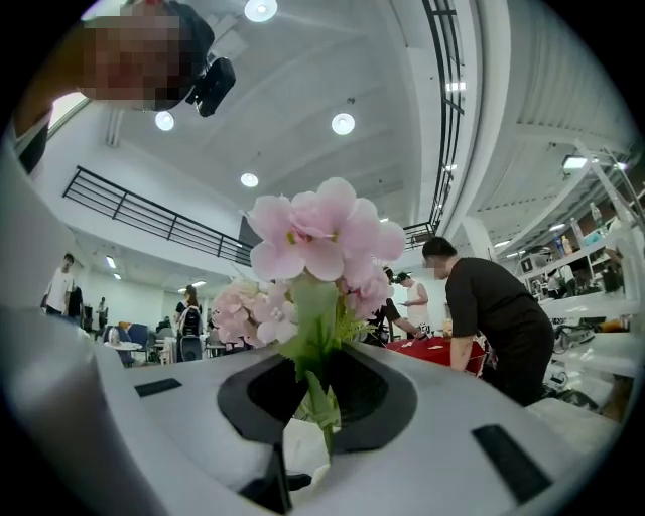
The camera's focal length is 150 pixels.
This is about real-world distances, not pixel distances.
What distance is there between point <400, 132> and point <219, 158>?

about 586.6 centimeters

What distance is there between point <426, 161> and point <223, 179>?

about 686.1 centimeters

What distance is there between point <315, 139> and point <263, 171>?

about 218.0 centimeters

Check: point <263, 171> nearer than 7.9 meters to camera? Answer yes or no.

yes

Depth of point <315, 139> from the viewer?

about 394.7 centimeters

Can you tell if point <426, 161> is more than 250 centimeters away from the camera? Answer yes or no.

yes

